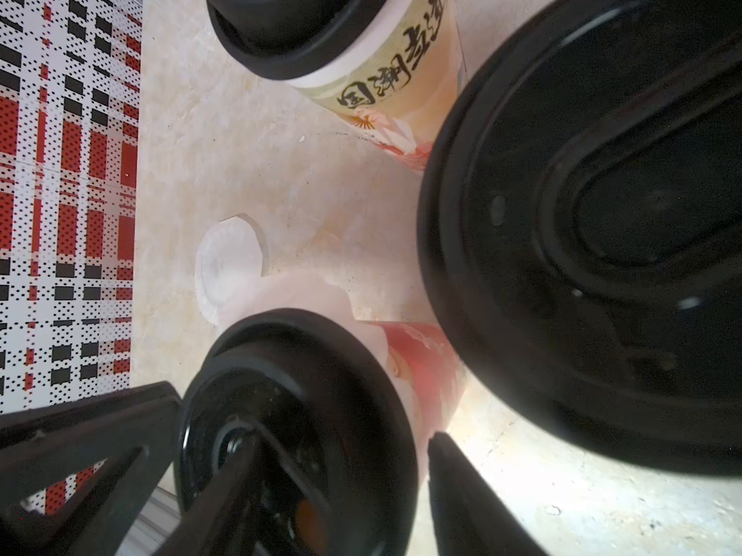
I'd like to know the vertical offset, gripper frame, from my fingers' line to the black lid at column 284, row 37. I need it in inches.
4.2 in up
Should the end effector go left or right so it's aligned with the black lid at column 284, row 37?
left
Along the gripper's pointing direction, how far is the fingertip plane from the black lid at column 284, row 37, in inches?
around 2.6 in
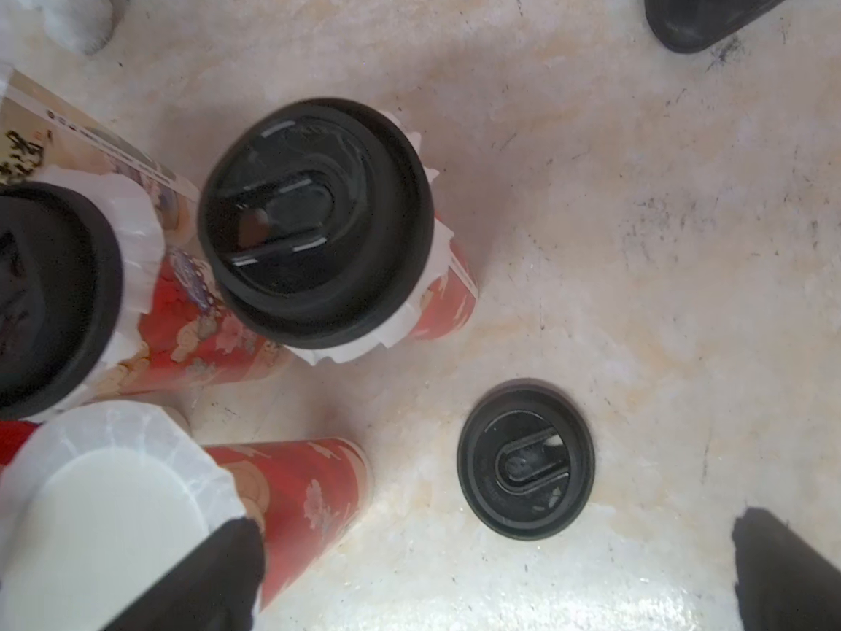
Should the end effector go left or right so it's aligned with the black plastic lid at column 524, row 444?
right
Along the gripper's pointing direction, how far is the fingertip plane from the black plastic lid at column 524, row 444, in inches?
around 6.8 in
